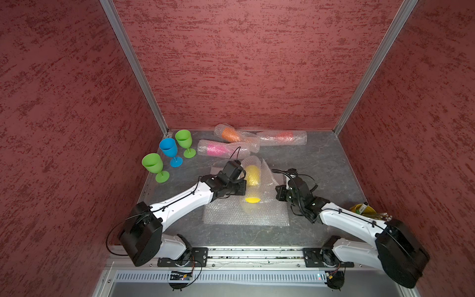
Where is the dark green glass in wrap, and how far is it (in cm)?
(184, 137), 102.8 cm
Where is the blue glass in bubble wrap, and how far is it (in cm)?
(169, 146), 97.4 cm
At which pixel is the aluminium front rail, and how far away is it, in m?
(234, 257), 0.768 m
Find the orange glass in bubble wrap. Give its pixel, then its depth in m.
(226, 132), 1.110 m
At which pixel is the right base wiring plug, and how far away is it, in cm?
(336, 279), 71.4 cm
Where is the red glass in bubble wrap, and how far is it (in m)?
(265, 137), 1.089 m
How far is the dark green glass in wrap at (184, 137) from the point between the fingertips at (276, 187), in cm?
58.0
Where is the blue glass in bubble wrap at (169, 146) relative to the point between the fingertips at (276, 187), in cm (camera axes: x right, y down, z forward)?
-56.3, -20.3, 9.8
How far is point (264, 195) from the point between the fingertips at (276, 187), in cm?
7.6
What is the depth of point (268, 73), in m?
0.94
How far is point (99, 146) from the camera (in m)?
0.70
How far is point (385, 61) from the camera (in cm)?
85.8
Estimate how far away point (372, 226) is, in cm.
47.3
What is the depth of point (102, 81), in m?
0.71
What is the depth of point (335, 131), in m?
1.25
